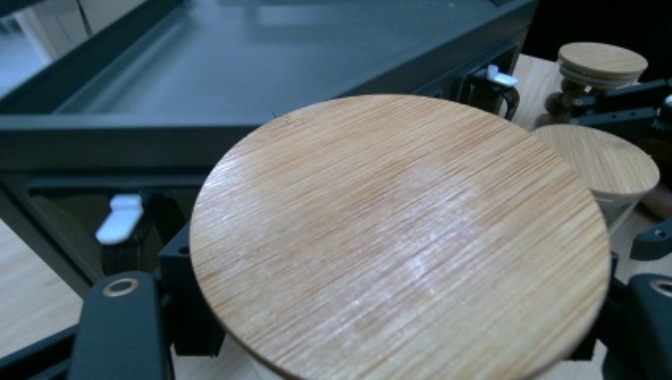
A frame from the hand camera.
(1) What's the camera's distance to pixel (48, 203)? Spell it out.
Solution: fifteen centimetres
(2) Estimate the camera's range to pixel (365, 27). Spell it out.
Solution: twenty-seven centimetres
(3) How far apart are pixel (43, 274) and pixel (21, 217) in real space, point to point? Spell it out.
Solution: fourteen centimetres
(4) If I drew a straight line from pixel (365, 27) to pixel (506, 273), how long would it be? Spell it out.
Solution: twenty-five centimetres
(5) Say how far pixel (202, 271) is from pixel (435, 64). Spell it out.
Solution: seventeen centimetres
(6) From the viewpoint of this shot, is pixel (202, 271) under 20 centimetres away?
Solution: yes
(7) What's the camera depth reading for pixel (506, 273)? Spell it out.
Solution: six centimetres
